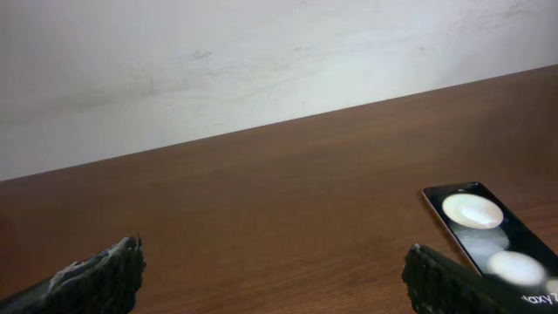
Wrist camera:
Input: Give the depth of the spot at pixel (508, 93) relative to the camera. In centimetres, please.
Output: 56.7 cm.
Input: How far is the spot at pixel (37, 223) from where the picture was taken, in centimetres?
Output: It's about 44.9 cm away.
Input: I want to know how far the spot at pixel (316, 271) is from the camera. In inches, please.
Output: Around 11.4 in.
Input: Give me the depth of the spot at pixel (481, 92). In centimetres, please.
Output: Maybe 59.6 cm.
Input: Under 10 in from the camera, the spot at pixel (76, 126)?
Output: No.
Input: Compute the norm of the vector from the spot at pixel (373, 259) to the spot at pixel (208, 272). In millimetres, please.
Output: 177 mm or so.
